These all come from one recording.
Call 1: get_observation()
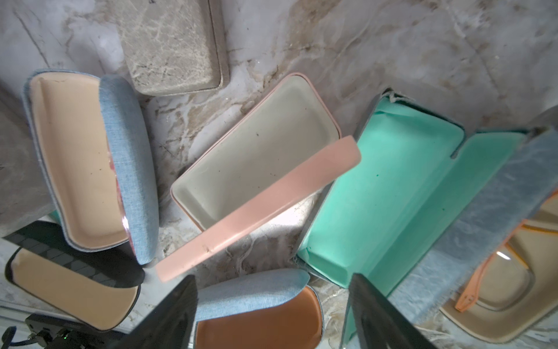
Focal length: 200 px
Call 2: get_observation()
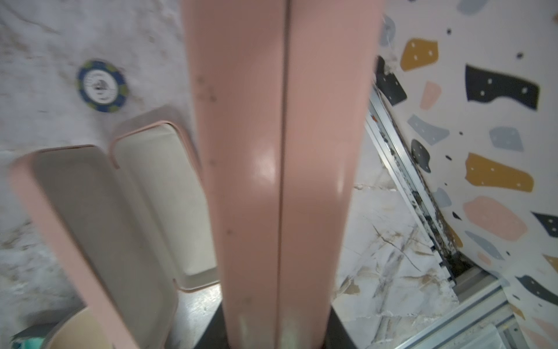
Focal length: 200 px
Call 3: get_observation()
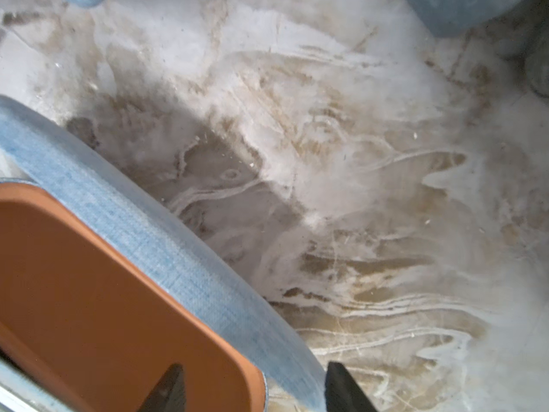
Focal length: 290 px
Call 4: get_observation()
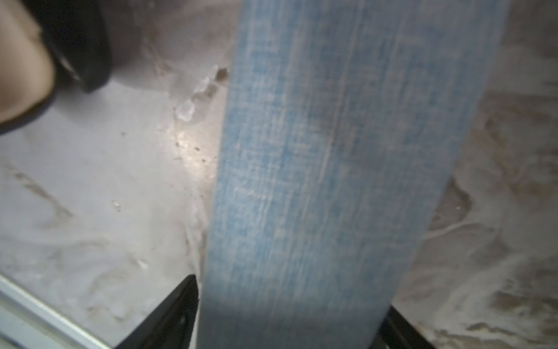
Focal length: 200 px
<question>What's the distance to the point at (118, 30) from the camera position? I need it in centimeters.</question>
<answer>Approx. 7.3 cm.</answer>
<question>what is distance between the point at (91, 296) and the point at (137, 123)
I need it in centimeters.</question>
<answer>Approx. 9.6 cm.</answer>
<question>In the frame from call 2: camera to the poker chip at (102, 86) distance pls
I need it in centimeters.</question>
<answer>Approx. 17.6 cm.</answer>
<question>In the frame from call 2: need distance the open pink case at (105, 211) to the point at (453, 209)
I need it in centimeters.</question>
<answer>Approx. 38.1 cm.</answer>
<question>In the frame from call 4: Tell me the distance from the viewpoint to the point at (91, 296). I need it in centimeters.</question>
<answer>Approx. 10.8 cm.</answer>
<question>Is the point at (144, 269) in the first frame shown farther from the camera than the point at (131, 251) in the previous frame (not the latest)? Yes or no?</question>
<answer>Yes.</answer>
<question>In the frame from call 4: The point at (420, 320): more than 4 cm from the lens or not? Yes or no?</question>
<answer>Yes.</answer>
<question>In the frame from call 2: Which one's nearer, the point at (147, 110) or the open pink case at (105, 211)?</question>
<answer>The open pink case at (105, 211).</answer>
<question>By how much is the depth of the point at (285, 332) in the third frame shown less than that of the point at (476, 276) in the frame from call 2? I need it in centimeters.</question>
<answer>17.1 cm.</answer>
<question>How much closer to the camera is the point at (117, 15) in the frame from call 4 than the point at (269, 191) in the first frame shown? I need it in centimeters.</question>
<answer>3.8 cm.</answer>
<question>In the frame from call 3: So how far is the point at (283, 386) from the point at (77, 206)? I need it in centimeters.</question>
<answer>Approx. 8.7 cm.</answer>
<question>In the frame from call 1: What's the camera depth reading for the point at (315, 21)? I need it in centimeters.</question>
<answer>Approx. 14.4 cm.</answer>
